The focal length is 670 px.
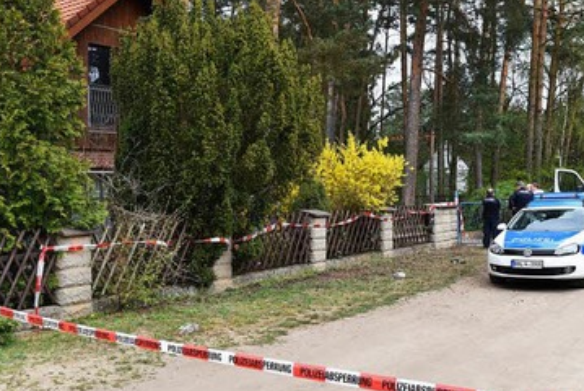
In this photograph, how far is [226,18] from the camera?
12246mm

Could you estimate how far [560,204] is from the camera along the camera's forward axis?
1398cm

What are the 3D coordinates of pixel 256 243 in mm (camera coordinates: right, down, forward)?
(-701, 923, 12810)

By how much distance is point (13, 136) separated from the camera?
8728mm

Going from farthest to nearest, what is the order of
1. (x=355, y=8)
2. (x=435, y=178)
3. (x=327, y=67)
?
(x=435, y=178) > (x=355, y=8) > (x=327, y=67)

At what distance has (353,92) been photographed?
3341 cm

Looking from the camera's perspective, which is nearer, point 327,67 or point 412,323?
point 412,323

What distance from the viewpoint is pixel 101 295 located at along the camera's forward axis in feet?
32.5

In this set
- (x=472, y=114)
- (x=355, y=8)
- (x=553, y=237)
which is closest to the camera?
(x=553, y=237)

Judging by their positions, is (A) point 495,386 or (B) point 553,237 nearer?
(A) point 495,386

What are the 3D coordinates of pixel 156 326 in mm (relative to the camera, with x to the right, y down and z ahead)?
(-1859, 1799, 9046)

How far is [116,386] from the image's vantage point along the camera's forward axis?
21.0 ft

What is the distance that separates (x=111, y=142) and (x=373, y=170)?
652cm

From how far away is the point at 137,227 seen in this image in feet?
34.4

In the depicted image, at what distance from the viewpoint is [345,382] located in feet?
16.4

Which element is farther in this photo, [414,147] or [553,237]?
[414,147]

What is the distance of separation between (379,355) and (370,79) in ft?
78.0

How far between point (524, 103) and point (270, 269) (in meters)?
33.5

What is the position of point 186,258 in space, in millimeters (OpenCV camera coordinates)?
(-1841, 1087, 11456)

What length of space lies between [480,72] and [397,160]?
22222 mm

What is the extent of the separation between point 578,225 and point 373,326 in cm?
579

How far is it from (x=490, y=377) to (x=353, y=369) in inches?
53.9

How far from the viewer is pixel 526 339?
342 inches
